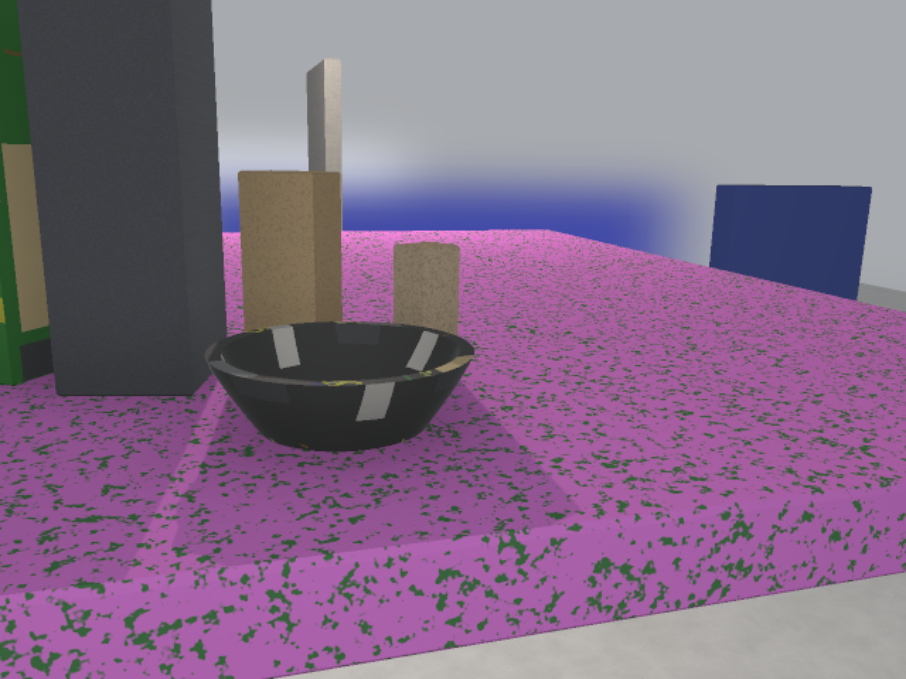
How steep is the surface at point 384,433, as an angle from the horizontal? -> 56 degrees
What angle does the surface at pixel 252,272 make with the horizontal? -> 90 degrees
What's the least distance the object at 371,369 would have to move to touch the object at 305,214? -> 0.047 meters
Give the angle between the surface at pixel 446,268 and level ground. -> 90 degrees
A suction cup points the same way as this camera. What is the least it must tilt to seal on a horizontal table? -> 77 degrees
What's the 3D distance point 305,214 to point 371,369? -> 0.087 meters
